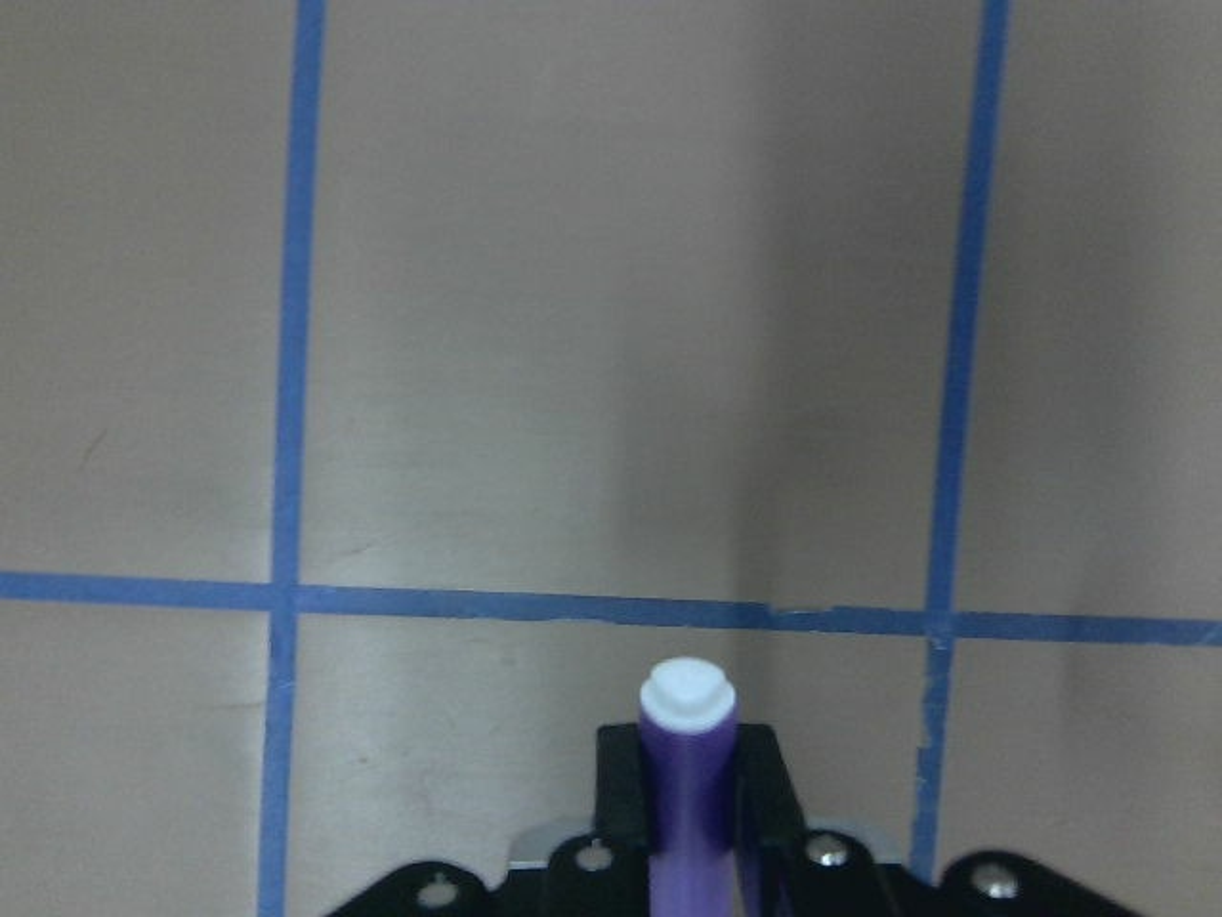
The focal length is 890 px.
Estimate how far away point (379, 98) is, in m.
0.311
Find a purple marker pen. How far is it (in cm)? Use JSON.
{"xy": [690, 707], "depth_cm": 13.9}
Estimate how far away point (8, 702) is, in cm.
31.9
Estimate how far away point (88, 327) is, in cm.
31.3
